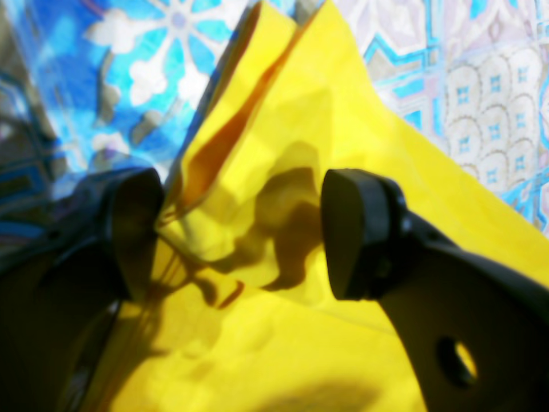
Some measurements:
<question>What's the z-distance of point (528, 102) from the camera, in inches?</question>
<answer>About 7.9in.</answer>
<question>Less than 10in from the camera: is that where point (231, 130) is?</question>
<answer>Yes</answer>
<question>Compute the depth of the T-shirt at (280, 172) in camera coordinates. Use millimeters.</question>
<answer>Approximately 115mm.</answer>
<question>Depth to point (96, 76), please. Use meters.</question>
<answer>It's roughly 0.097m from the lens.</answer>
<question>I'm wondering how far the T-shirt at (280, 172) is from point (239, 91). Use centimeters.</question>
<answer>I get 3.3cm.</answer>
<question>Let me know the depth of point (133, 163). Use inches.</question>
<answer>4.2in.</answer>
